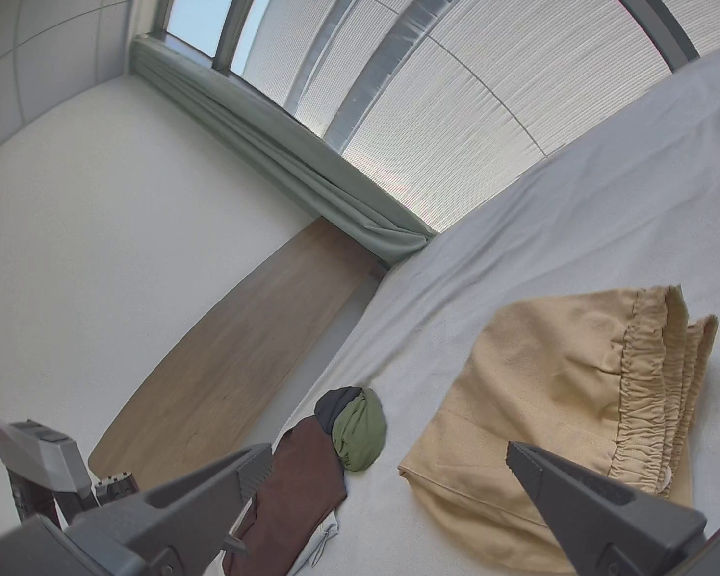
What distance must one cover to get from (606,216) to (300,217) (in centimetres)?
131.3

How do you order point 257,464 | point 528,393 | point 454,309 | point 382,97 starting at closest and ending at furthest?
point 257,464 → point 528,393 → point 454,309 → point 382,97

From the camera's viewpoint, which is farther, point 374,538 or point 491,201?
point 491,201

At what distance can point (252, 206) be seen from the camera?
125.8 centimetres

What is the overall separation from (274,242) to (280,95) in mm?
797

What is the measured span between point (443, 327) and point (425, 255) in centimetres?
58.7

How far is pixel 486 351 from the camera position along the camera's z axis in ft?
0.81

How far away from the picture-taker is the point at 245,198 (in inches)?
49.55

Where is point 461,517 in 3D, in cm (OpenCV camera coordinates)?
(7.6, 17.8, 13.9)

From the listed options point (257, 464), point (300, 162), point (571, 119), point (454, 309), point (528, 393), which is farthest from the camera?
point (300, 162)

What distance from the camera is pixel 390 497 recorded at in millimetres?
242

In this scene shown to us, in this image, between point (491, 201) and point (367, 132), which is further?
point (367, 132)

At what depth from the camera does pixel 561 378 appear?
0.14m

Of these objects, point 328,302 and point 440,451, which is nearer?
point 440,451

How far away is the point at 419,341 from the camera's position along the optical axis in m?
0.48

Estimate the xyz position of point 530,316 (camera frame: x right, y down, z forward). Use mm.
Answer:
(171, 26, 220)

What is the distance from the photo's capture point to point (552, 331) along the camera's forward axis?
0.17 meters

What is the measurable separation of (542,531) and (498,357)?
160mm

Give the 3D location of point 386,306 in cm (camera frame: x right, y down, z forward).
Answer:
(9.1, 6.4, 88.0)

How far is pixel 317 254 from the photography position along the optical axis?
1.24 meters

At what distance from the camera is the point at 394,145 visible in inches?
41.53

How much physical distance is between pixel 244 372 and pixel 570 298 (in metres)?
0.95

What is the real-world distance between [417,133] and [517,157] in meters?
0.42
